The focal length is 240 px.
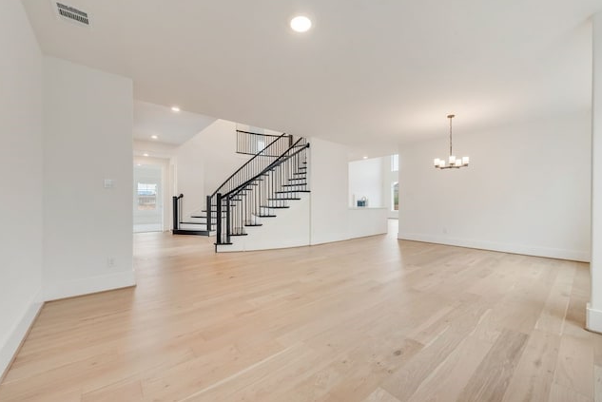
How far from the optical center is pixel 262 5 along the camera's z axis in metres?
1.91

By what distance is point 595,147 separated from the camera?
2.01 m

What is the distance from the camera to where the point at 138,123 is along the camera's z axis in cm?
549

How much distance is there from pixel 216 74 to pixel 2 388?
3.08 m

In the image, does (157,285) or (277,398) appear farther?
(157,285)

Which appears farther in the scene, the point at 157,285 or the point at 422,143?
the point at 422,143

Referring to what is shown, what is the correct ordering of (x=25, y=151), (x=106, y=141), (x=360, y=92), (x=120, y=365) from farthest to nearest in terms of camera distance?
(x=360, y=92)
(x=106, y=141)
(x=25, y=151)
(x=120, y=365)

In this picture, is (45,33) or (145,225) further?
(145,225)

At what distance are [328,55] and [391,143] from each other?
466 centimetres

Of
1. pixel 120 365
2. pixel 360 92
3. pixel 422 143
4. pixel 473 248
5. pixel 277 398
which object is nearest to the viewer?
pixel 277 398

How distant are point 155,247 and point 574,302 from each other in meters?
6.78

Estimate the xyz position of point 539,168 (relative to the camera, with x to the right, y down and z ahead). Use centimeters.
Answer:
(463, -63, 478)

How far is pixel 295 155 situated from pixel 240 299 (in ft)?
14.2

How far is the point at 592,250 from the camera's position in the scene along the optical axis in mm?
2037

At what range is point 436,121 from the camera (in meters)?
4.77

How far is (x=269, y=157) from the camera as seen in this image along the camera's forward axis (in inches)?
350

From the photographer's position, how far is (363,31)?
7.23 feet

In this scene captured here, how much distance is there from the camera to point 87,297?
8.70 feet

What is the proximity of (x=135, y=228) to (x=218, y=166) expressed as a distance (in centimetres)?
370

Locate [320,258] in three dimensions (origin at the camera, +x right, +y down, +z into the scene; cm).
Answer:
(36, 107, 450)

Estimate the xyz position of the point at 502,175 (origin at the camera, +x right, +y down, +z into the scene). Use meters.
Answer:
(4.27, -0.54, 5.22)

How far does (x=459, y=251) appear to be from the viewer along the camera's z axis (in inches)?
206

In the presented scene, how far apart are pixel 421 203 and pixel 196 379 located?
256 inches
